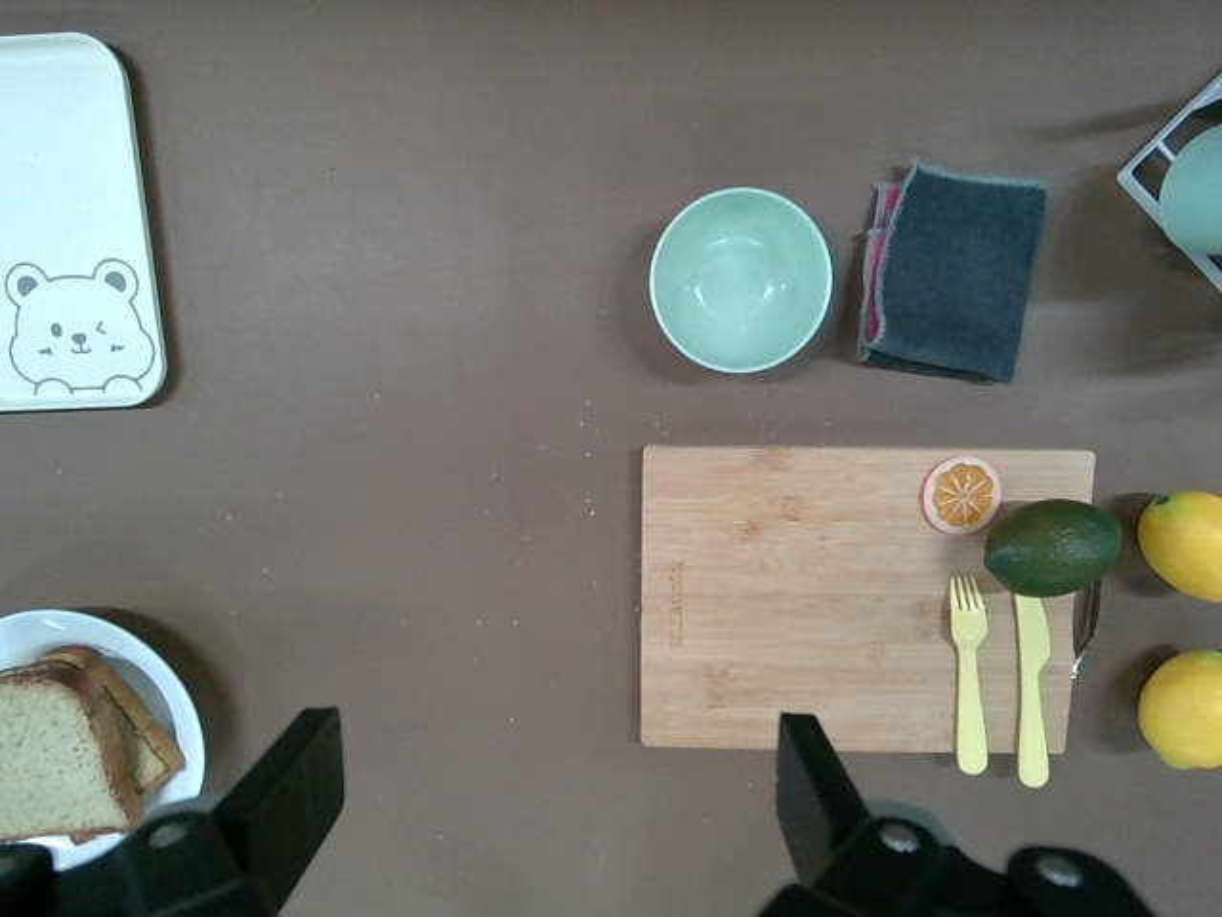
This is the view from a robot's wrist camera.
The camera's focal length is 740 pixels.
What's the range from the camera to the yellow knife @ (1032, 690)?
Roughly 55.8 centimetres from the viewpoint.

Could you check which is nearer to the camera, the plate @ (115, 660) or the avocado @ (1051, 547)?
Going with the avocado.

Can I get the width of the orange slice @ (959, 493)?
roughly 5.8 centimetres

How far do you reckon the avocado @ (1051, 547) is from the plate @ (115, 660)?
Around 70.3 centimetres.

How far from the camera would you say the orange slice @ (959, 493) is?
53.8 centimetres or so.

